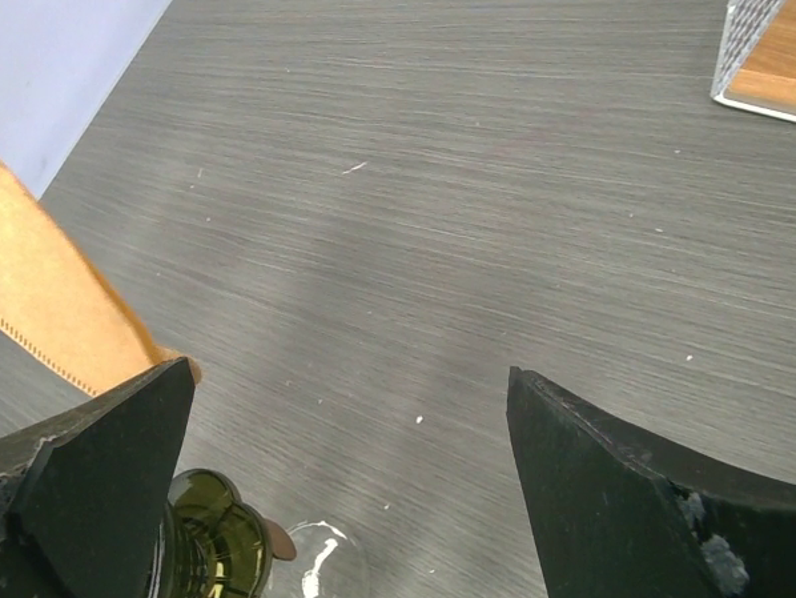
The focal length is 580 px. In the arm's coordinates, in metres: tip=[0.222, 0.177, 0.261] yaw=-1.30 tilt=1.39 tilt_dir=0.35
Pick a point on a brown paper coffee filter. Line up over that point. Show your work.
Brown paper coffee filter: at (35, 285)
Where the gripper would land: (523, 516)
Error right in the image ~ -0.077 m
Error up in the image ~ 0.026 m
Image right, in the arm's axes = (cos(yaw), sin(yaw)) = (cos(-1.30), sin(-1.30)) = (0.267, -0.964)
Image up, in the arm's axes = (-sin(yaw), cos(yaw)) = (0.964, 0.267)
Move = error right * image right + error up * image up = -0.077 * (0.267, -0.964) + 0.026 * (0.964, 0.267) = (0.005, 0.081) m
New position = tip + move = (0.222, 0.177) + (0.005, 0.081) = (0.227, 0.258) m
Length of the move = sqrt(0.005**2 + 0.081**2) = 0.081 m
Lined up to begin with (within 0.02 m)? 0.081 >= 0.02, so no
